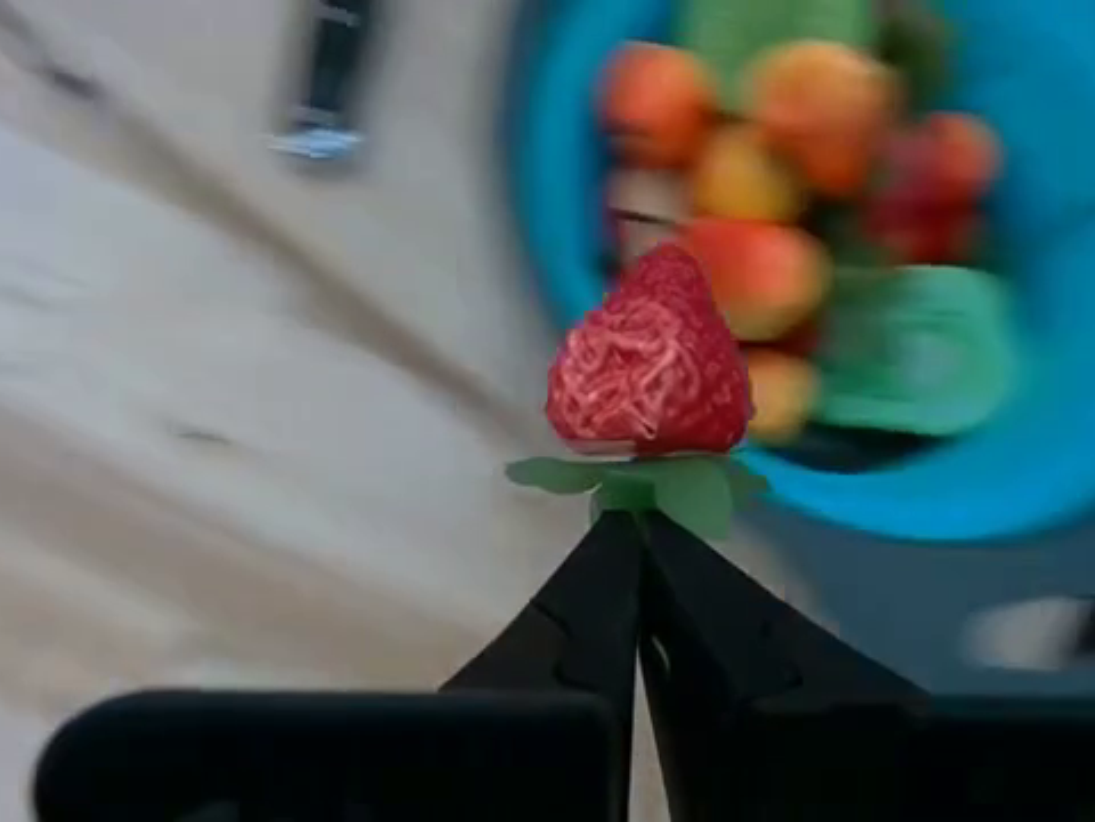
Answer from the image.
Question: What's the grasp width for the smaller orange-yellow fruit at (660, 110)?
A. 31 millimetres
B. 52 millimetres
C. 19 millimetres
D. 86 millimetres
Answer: A.

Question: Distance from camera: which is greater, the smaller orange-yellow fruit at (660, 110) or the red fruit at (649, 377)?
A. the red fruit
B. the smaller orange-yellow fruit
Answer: B.

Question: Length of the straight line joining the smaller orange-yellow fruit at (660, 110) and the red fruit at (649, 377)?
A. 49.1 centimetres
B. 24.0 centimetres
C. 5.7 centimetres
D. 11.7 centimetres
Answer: D.

